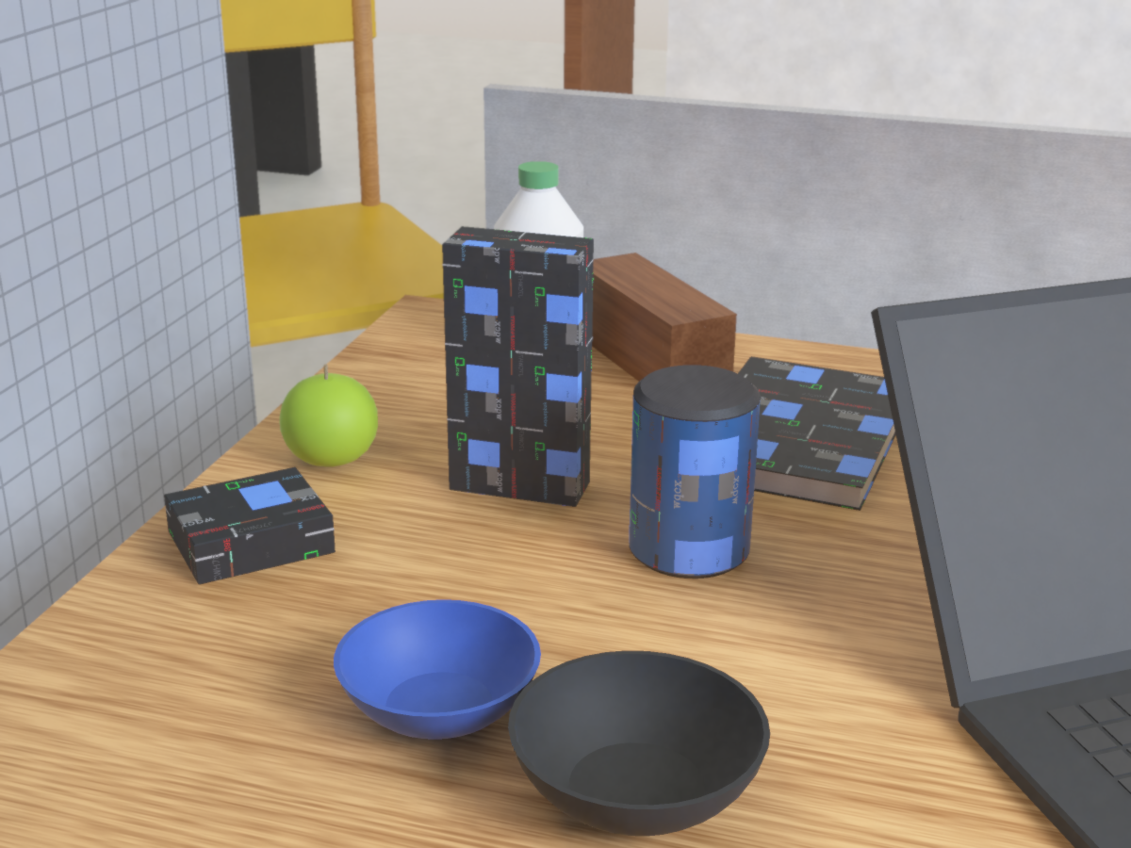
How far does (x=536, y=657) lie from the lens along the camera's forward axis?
768 millimetres

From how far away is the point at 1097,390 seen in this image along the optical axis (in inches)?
32.46

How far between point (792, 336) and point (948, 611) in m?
0.752

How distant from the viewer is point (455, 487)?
1.000 meters

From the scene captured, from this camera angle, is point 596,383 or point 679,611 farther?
point 596,383

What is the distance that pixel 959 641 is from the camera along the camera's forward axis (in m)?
0.777

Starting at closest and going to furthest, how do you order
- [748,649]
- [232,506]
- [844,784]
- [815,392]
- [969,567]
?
1. [844,784]
2. [969,567]
3. [748,649]
4. [232,506]
5. [815,392]

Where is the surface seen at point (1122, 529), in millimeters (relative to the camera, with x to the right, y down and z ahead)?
(298, 56, 813)

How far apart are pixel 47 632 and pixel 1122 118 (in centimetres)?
202.7

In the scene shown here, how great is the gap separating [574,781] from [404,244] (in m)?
1.413

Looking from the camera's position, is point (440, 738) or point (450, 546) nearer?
point (440, 738)

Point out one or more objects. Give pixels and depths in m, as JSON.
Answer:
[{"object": "box", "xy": [249, 525], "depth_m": 0.902}, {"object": "can", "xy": [693, 470], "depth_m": 0.868}]

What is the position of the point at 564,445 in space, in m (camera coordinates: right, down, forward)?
(-0.001, 0.013, 0.965)

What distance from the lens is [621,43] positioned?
308.0 cm

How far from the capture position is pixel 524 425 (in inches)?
38.06

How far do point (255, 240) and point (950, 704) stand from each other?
1474 millimetres

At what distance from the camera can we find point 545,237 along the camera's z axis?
0.939 meters

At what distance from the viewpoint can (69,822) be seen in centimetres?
70.3
